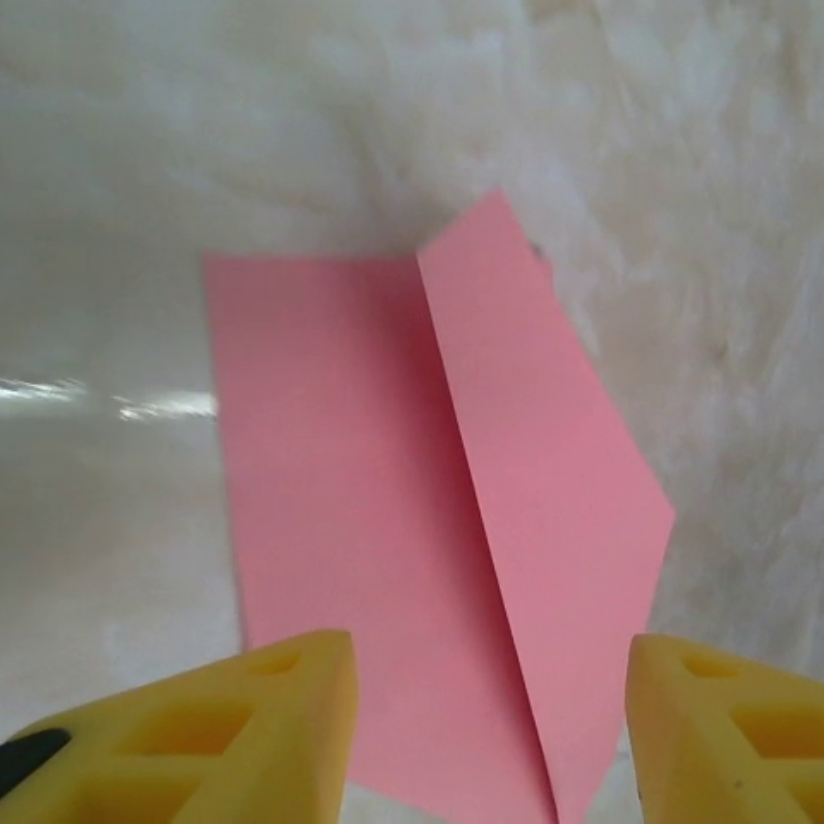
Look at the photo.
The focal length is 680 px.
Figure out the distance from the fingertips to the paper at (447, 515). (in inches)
3.0 inches.
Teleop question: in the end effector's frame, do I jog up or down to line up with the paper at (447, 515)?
Down.
